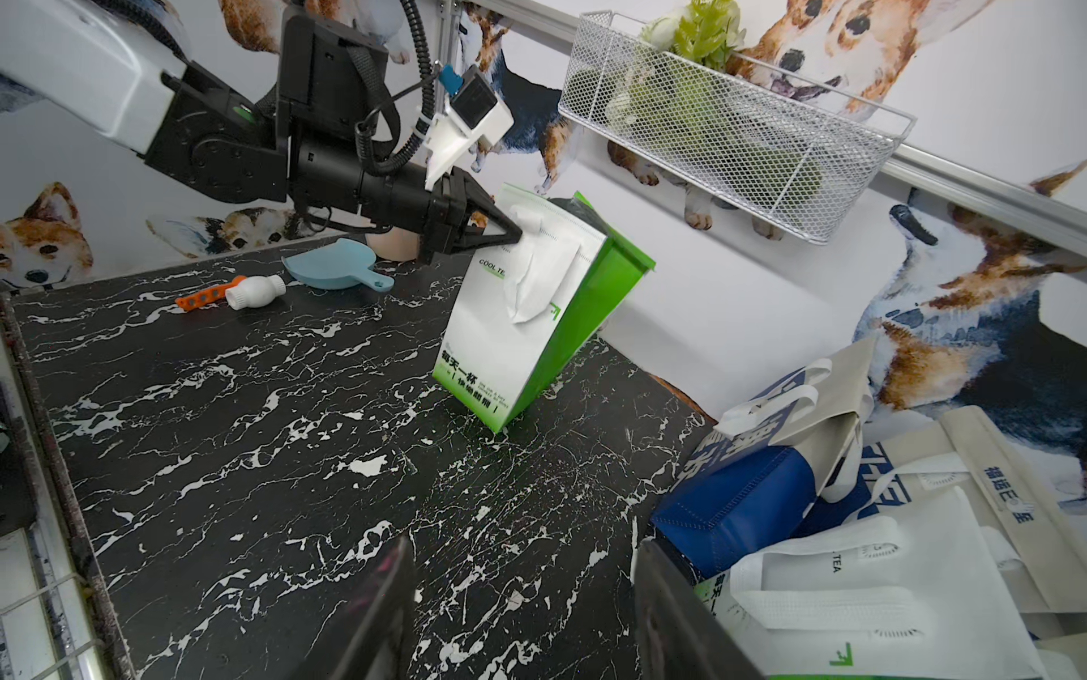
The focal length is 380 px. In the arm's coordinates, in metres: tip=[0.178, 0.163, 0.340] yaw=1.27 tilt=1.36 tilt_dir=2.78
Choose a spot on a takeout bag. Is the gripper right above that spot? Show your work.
Takeout bag: at (779, 454)
Where the gripper would land: below the picture
Offset right in the picture ≈ 0.278 m
Offset up in the picture ≈ 0.176 m
Picture right, in the arm's axes = (cos(yaw), sin(yaw)) = (cos(1.27), sin(1.27)) = (0.296, 0.955)
Picture up, in the arm's axes = (-sin(yaw), cos(yaw)) = (-0.955, 0.296)
Move = offset right * picture right + offset up * picture up = 0.278 * (0.296, 0.955) + 0.176 * (-0.955, 0.296) = (-0.086, 0.318) m
New position = tip + move = (0.178, 0.163) + (-0.086, 0.318) = (0.092, 0.481) m
Length of the move = sqrt((-0.086)^2 + 0.318^2) = 0.329 m
Lined up (within 0.02 m)? 0.329 >= 0.02, so no
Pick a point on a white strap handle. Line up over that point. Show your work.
White strap handle: at (881, 607)
Where the gripper would land: below the picture
Offset right in the picture ≈ 0.261 m
Offset up in the picture ≈ 0.049 m
Picture right, in the arm's axes = (cos(yaw), sin(yaw)) = (cos(1.27), sin(1.27)) = (0.296, 0.955)
Picture up, in the arm's axes = (-sin(yaw), cos(yaw)) = (-0.955, 0.296)
Move = offset right * picture right + offset up * picture up = 0.261 * (0.296, 0.955) + 0.049 * (-0.955, 0.296) = (0.030, 0.264) m
New position = tip + move = (0.178, 0.163) + (0.030, 0.264) = (0.208, 0.427) m
Length of the move = sqrt(0.030^2 + 0.264^2) = 0.266 m
Lined up to begin with (within 0.02 m)? 0.266 >= 0.02, so no
